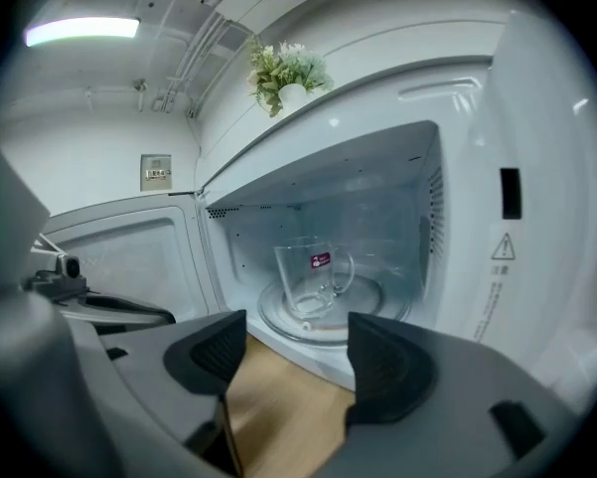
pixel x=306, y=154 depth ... 9.0 centimetres.
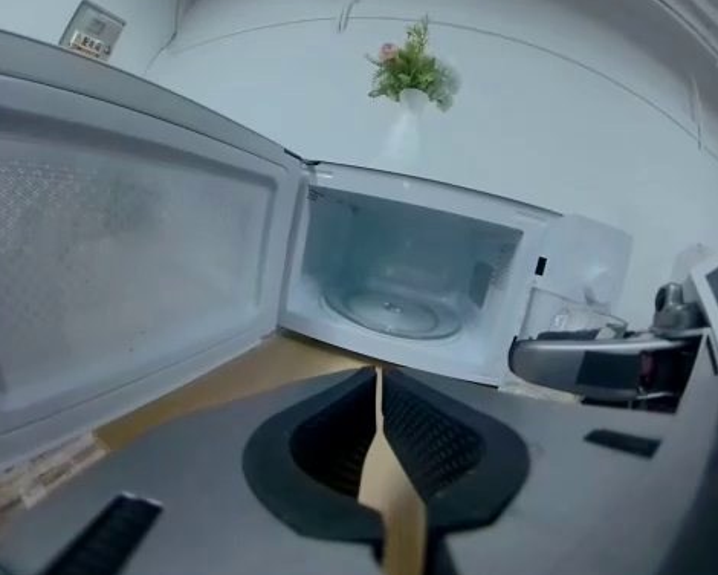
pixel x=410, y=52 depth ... 27.9 centimetres.
